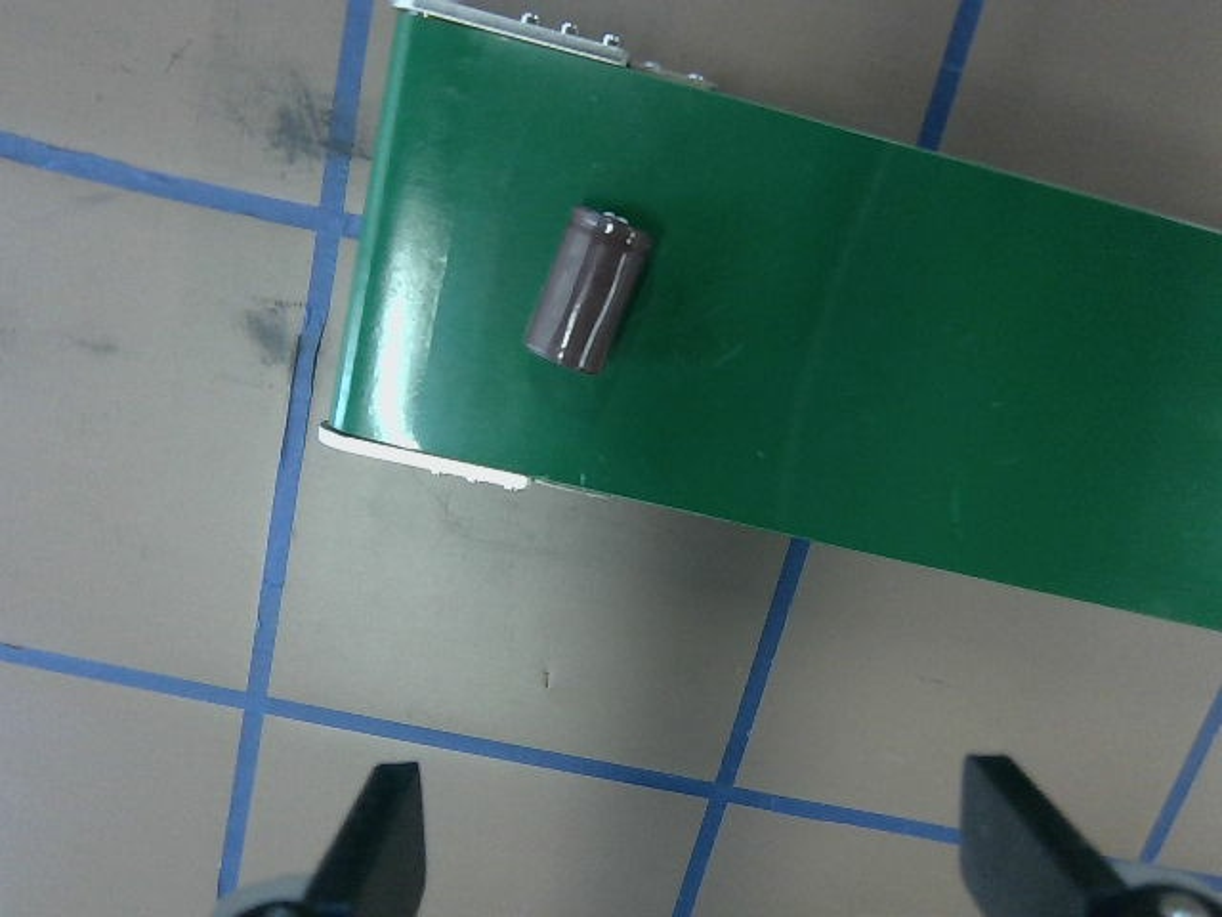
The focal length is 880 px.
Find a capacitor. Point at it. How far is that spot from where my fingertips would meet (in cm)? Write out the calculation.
Where the fingertips would meet: at (684, 779), depth ≈ 16.0 cm
Capacitor: at (589, 287), depth ≈ 30.0 cm
Ahead = object depth − fingertip depth = 30.0 − 16.0 = 14.0 cm
Right of the fingertips ≈ -2.2 cm
Down from the fingertips ≈ -11.6 cm
Total distance = √(ahead² + right² + down²) = √(14.0² + (-2.2)² + (-11.6)²) = 18.3 cm
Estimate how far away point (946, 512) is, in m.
0.347
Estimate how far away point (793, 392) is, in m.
0.334
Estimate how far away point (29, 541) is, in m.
0.413
